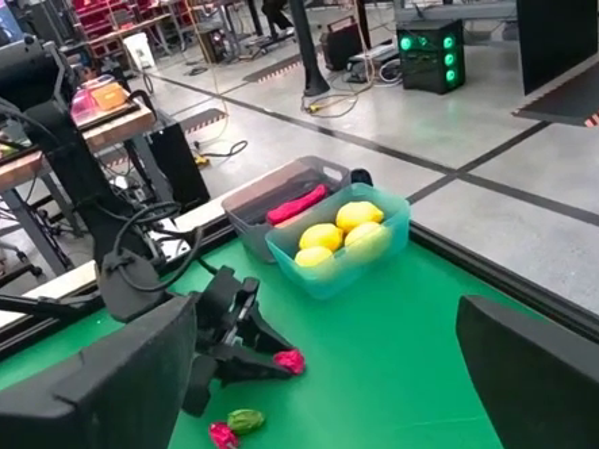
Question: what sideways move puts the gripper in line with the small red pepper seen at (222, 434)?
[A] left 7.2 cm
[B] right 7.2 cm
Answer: A

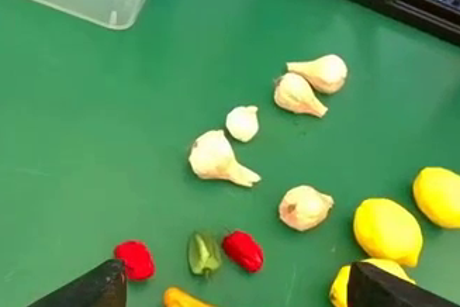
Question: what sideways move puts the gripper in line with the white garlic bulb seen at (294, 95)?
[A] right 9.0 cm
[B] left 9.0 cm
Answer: A

